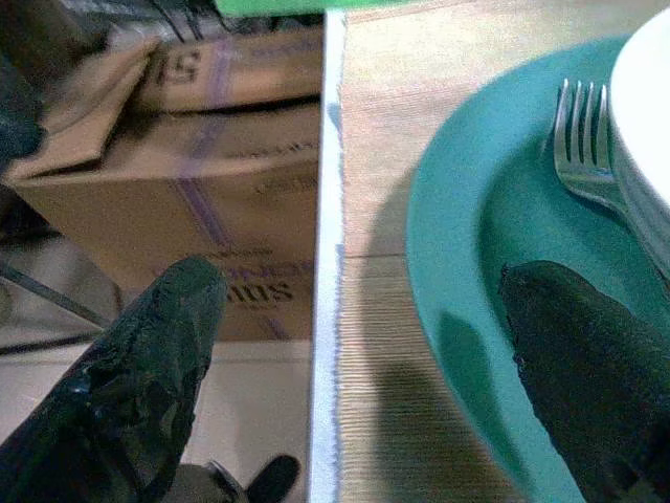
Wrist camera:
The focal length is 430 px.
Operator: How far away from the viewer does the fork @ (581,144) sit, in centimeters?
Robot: 16.6 cm.
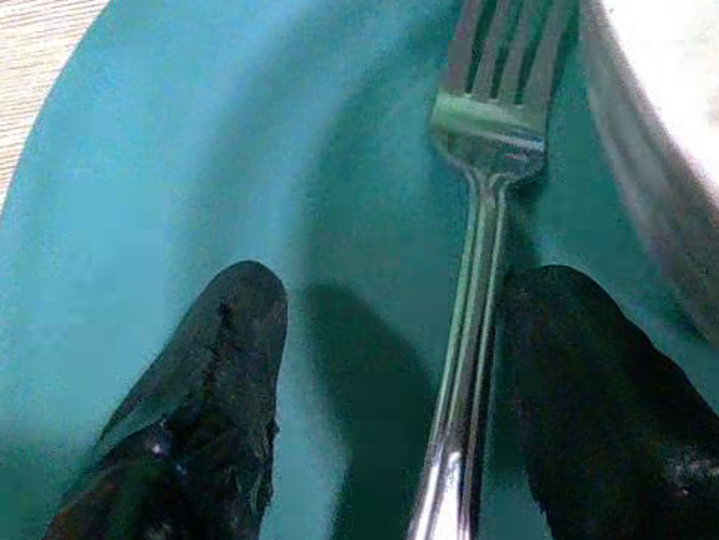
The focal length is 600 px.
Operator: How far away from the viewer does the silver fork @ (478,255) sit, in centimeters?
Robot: 11.1 cm.
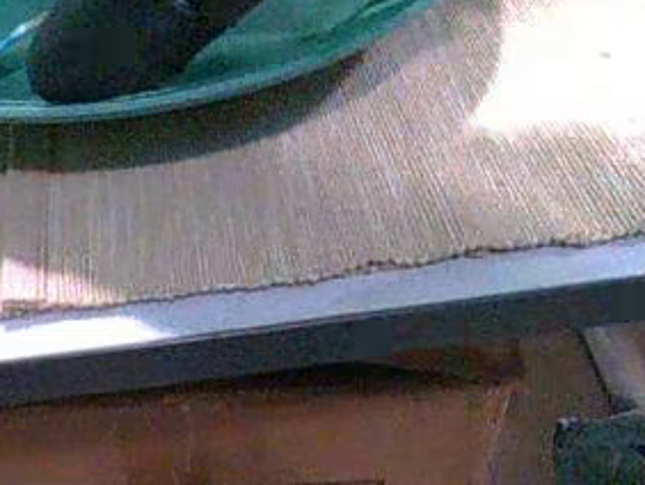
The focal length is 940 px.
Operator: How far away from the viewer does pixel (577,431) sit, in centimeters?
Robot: 9.9 cm.
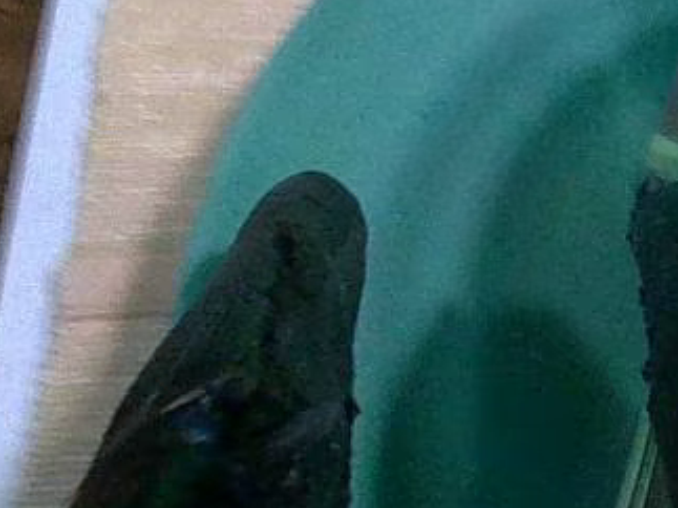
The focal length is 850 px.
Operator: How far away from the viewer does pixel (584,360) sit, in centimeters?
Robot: 13.2 cm.
